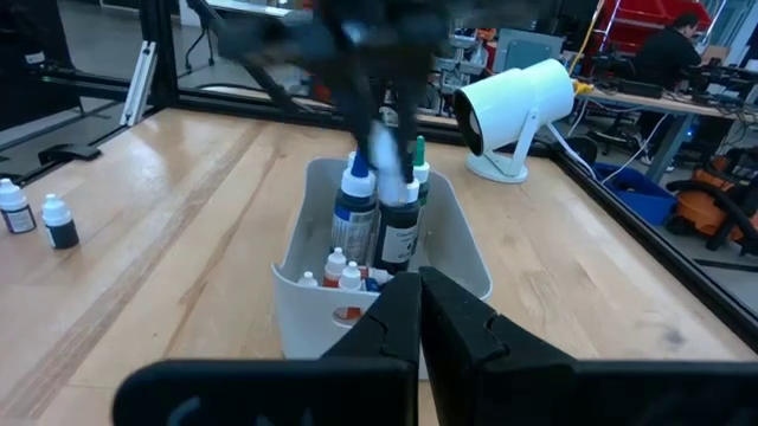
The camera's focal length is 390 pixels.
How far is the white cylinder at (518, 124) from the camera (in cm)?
56.2
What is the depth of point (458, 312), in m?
0.076
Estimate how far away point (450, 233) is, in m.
0.348
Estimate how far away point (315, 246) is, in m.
0.385
